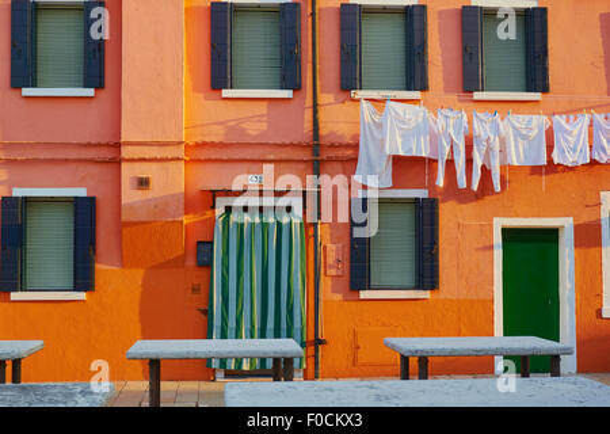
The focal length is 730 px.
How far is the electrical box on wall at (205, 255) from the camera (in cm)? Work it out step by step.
Opposite edges: (204, 241), (204, 267)
Real size ≈ 38.7 cm
Size in the image = 267 − 241 = 26 px
Distance = focal length × real size ÷ size in the image = 730 × 38.7 ÷ 26 = 1086.6 cm
